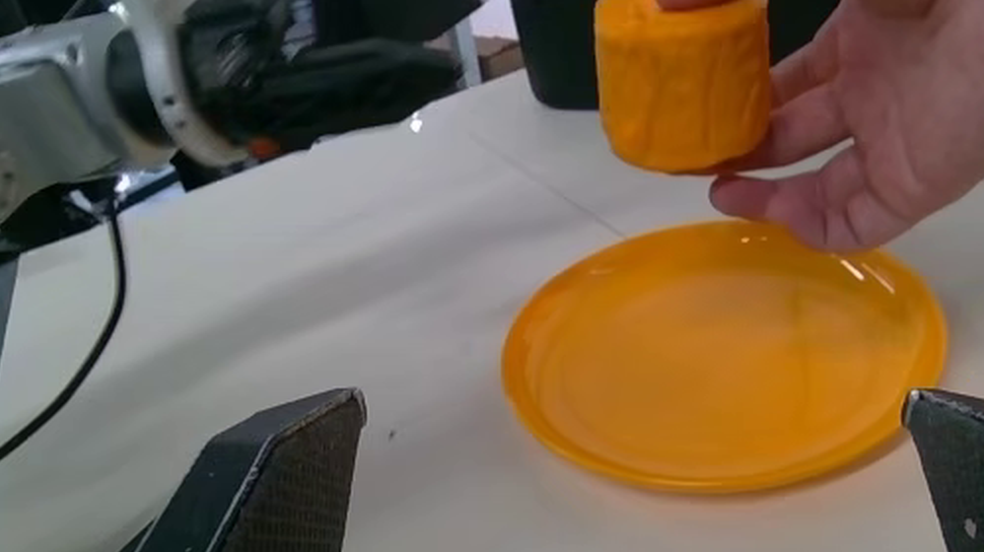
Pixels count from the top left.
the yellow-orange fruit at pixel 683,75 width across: 6 cm
